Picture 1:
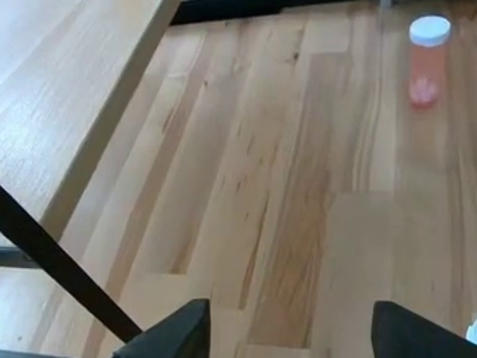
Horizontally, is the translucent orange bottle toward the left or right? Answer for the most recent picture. right
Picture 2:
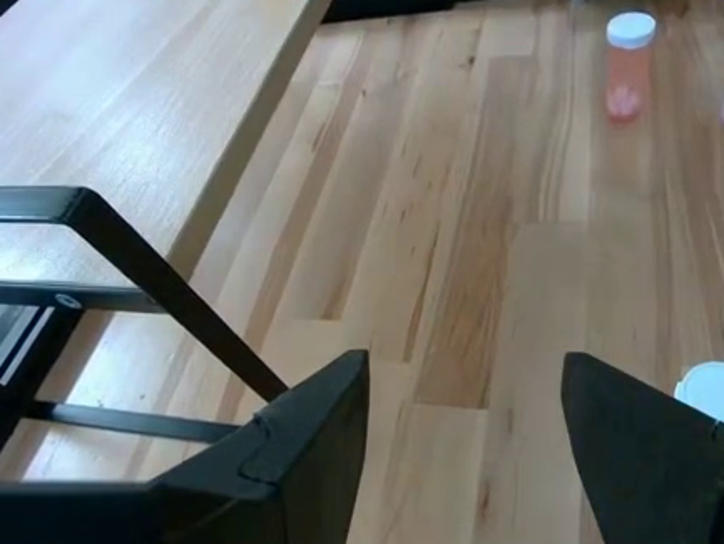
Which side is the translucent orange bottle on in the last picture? right
